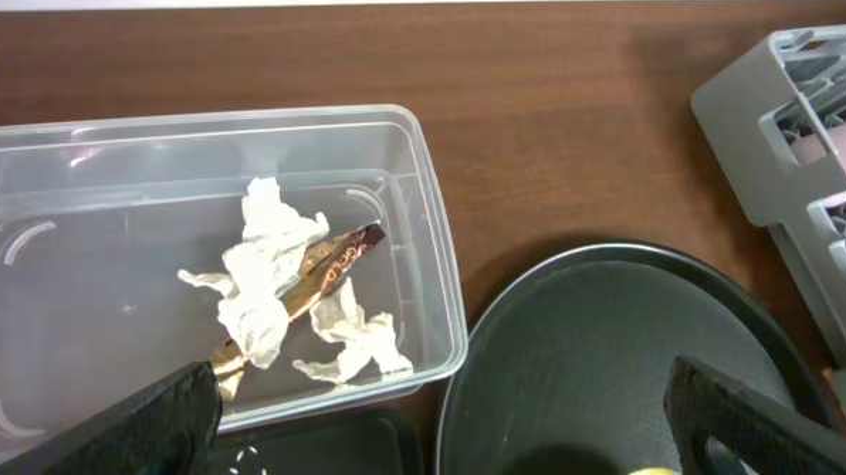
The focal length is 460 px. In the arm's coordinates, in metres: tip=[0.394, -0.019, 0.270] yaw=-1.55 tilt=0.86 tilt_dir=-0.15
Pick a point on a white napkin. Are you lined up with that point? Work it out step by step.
White napkin: at (267, 270)
Where the gripper would land, going straight down: (374, 401)
Error right in the image ≈ -0.083 m
Error up in the image ≈ 0.087 m
Image right, in the arm's axes = (cos(yaw), sin(yaw)) = (cos(-1.55), sin(-1.55)) = (0.021, -1.000)
Image up, in the arm's axes = (-sin(yaw), cos(yaw)) = (1.000, 0.021)
Move = error right × image right + error up × image up = -0.083 × (0.021, -1.000) + 0.087 × (1.000, 0.021) = (0.085, 0.085) m
Goal = tip + move = (0.394, -0.019) + (0.085, 0.085) = (0.479, 0.066) m
Distance to move = √(0.085² + 0.085²) = 0.120 m
Lined up (within 0.02 m)? 0.120 ≥ 0.02, so no
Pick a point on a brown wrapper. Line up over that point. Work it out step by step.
Brown wrapper: at (338, 258)
Where the gripper would land, going straight down: (374, 401)
Error right in the image ≈ -0.035 m
Error up in the image ≈ 0.101 m
Image right, in the arm's axes = (cos(yaw), sin(yaw)) = (cos(-1.55), sin(-1.55)) = (0.021, -1.000)
Image up, in the arm's axes = (-sin(yaw), cos(yaw)) = (1.000, 0.021)
Move = error right × image right + error up × image up = -0.035 × (0.021, -1.000) + 0.101 × (1.000, 0.021) = (0.100, 0.037) m
Goal = tip + move = (0.394, -0.019) + (0.100, 0.037) = (0.494, 0.018) m
Distance to move = √(0.100² + 0.037²) = 0.107 m
Lined up before the move (within 0.02 m)? 0.107 ≥ 0.02, so no
